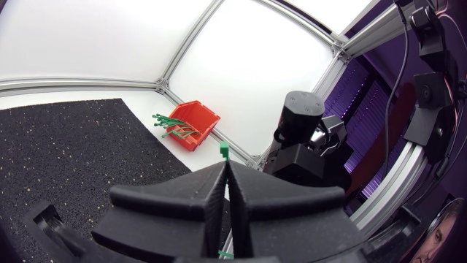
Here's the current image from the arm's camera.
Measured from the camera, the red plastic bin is 75.6 centimetres away.
